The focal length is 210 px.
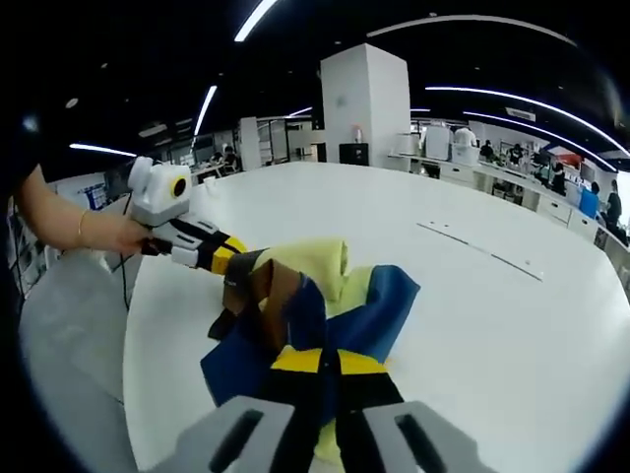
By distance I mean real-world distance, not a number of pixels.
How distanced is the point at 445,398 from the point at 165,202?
0.331 meters

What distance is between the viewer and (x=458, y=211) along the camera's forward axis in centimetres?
48.7

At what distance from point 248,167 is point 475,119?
7259mm

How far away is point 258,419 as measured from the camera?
1.96 inches

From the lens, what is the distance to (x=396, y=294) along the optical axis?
0.455 ft

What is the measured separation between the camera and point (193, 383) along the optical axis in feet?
0.452

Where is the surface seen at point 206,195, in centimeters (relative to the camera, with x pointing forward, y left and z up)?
(87.8, 58.6, 28.4)

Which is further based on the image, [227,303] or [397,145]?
[397,145]

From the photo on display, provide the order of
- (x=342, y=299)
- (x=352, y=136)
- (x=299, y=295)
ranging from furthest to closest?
(x=352, y=136), (x=342, y=299), (x=299, y=295)

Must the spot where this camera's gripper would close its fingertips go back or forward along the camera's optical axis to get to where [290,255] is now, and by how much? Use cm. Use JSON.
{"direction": "forward", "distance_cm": 5.8}

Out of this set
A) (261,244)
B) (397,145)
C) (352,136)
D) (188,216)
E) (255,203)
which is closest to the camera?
(188,216)

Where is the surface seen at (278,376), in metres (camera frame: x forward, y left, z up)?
(0.077, 0.020, -0.054)

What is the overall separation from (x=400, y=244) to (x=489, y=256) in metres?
0.177

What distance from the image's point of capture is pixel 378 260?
30.2cm

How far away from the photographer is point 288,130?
562.8 centimetres

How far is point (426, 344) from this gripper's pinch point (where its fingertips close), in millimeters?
99

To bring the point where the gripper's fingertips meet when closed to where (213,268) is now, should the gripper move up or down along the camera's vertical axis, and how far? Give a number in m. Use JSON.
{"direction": "up", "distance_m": 0.038}

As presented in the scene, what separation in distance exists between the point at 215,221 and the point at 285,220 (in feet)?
0.727

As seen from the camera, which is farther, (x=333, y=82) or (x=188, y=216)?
(x=333, y=82)

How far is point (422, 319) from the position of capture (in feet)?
0.636

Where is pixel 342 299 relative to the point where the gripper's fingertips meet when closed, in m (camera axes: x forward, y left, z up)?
(0.030, -0.002, 0.020)

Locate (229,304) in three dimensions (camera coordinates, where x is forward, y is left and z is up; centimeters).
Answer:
(18.4, 9.3, -5.1)

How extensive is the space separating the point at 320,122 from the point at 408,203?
3.045 meters

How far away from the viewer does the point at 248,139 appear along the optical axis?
542.0cm

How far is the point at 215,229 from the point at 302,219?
0.830 feet

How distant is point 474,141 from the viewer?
2735 mm
